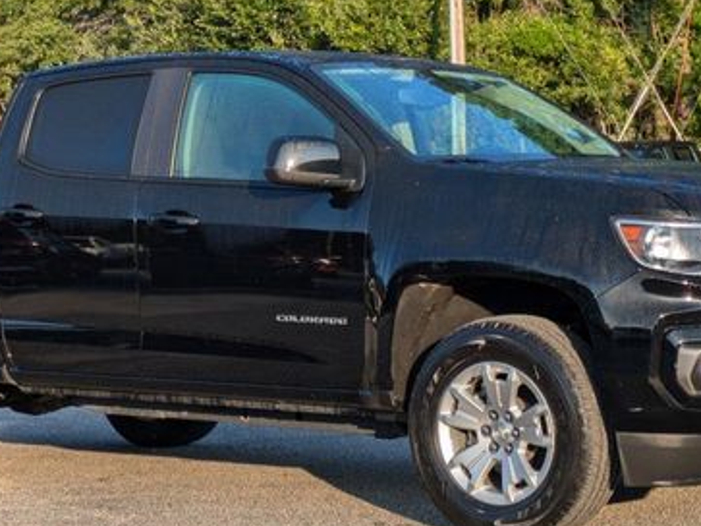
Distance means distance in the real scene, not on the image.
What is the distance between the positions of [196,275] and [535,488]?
176 centimetres

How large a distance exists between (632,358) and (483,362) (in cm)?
61

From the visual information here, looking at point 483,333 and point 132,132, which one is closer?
point 483,333

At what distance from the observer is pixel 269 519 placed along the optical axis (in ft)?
22.9

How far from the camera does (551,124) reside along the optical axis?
25.5 ft

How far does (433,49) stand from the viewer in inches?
1510

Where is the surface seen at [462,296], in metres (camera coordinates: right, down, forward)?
(0.45, 0.14, 6.73)

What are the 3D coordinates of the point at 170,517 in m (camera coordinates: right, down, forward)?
(-0.76, 1.07, 7.11)

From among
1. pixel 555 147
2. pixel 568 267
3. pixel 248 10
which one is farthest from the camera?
pixel 248 10

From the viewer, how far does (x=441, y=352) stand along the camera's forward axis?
6.46 m

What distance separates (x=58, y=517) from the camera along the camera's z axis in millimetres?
7199

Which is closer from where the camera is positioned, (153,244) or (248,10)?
(153,244)

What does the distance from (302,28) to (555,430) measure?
34.2m

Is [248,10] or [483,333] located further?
[248,10]

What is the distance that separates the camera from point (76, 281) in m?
7.44

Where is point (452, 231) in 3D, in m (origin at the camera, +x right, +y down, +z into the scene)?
(0.40, -0.12, 6.50)

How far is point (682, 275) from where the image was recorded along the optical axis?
601 centimetres

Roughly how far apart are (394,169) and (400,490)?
1666mm

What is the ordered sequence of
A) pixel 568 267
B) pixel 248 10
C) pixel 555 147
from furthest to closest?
pixel 248 10, pixel 555 147, pixel 568 267

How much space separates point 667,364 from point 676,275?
0.32 metres

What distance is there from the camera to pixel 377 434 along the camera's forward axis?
6.93 m

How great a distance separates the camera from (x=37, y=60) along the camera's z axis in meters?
48.5

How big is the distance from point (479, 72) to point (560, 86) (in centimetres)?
2921
